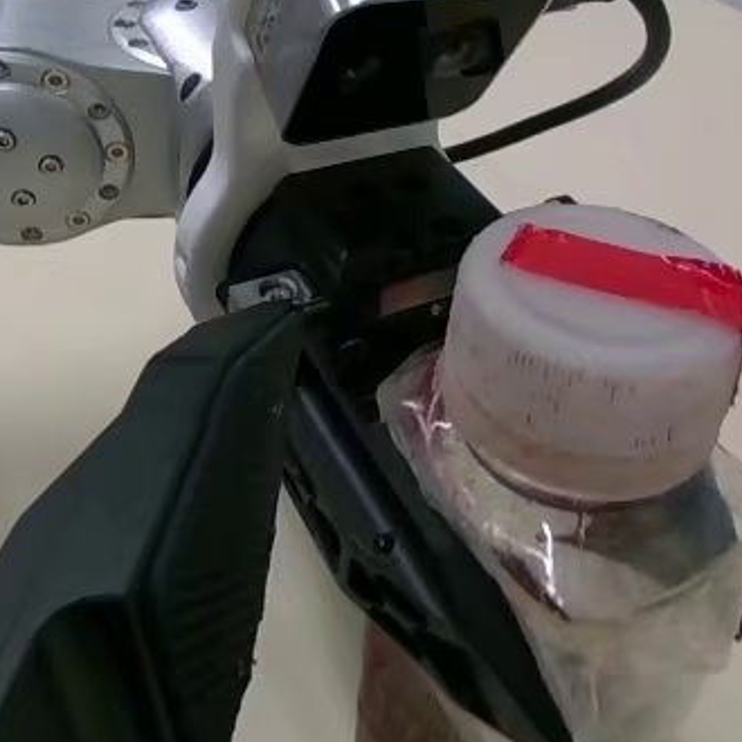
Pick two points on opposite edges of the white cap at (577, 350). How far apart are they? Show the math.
Real span ≈ 3.8 cm
Opposite edges: (450, 321), (737, 388)
Apparent span = √((737 − 450)² + (388 − 321)²) = 295 px
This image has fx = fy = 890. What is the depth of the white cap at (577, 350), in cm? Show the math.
Depth = focal length × real span / apparent span = 890 × 3.8 / 295 = 11.5 cm
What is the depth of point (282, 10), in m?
0.144
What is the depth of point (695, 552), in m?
0.123
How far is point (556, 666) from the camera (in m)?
0.122
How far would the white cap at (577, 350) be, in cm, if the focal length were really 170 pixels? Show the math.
Depth = focal length × real span / apparent span = 170 × 3.8 / 295 = 2.2 cm
